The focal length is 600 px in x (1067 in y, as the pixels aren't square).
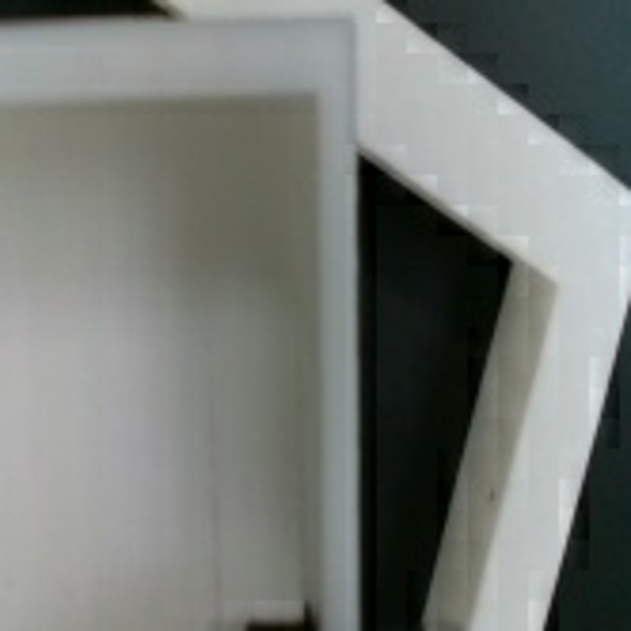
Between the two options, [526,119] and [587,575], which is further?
[587,575]

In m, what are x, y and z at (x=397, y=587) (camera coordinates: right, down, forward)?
(0.027, 0.051, 0.199)

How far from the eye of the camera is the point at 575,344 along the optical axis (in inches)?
6.60

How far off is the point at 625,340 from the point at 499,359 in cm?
4.5

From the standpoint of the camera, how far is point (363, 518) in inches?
7.72

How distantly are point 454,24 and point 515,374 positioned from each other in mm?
61

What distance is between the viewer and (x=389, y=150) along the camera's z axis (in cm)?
16.0

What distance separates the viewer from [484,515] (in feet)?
0.582

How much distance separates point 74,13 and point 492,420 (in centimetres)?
14.1

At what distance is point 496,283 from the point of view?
0.635 feet

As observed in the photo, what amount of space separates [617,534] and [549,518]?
0.166ft

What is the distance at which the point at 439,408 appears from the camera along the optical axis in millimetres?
196

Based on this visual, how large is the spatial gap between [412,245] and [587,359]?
53 mm

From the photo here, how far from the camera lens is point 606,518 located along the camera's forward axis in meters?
0.204

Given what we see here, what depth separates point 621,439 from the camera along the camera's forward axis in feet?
0.663

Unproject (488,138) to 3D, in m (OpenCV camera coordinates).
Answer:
(0.046, -0.026, 0.162)

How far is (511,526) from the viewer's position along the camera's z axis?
17.0 centimetres

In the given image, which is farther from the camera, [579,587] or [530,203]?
[579,587]

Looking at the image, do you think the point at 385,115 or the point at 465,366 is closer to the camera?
the point at 385,115

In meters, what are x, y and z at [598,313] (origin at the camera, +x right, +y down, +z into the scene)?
(0.077, 0.000, 0.168)
